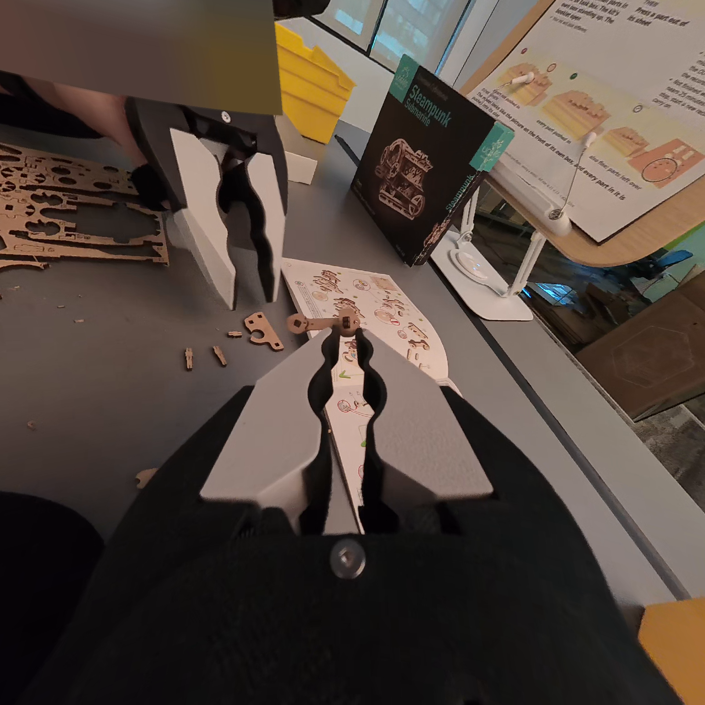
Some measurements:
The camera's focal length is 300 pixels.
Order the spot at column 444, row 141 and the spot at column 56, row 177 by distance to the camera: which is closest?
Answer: spot at column 56, row 177
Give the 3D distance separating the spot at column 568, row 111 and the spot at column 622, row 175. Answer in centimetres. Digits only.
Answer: 10.3
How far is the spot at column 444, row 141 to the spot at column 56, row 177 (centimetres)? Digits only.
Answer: 36.2
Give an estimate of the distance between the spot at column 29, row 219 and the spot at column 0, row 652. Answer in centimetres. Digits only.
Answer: 23.4
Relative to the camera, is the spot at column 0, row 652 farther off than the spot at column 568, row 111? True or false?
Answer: False
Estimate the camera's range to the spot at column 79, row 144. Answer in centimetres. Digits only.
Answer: 26.8
